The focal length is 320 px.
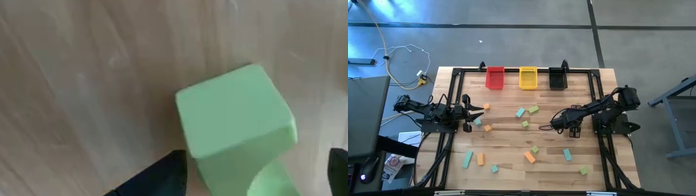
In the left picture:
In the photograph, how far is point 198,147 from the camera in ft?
0.266

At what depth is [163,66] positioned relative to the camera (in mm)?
93

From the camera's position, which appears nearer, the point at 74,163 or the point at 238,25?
the point at 238,25

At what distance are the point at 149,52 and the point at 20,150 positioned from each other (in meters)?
0.051

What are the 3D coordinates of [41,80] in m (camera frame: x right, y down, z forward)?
(-0.035, -0.004, 0.091)

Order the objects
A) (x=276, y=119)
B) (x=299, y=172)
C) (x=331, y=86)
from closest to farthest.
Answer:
(x=276, y=119), (x=331, y=86), (x=299, y=172)

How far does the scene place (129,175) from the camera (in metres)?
0.117

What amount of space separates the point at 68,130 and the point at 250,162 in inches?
2.21

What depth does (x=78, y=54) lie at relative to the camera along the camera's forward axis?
88 mm

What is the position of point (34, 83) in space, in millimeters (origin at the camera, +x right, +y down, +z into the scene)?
(-36, -4, 92)

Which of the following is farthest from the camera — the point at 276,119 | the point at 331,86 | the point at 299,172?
the point at 299,172

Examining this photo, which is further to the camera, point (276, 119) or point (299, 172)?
point (299, 172)

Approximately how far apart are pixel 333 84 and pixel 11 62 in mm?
99

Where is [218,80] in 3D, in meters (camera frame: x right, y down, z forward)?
(0.014, -0.005, 0.096)

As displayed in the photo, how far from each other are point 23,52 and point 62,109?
1.9 centimetres

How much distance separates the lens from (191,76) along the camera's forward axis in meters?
0.096

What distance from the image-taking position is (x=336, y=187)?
0.295 feet

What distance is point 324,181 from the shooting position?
0.139 metres

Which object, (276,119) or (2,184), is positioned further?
(2,184)

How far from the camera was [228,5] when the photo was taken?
3.33 inches

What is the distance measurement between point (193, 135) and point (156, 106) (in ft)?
0.068

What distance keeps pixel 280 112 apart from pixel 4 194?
0.094m

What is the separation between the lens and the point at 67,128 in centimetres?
10.2
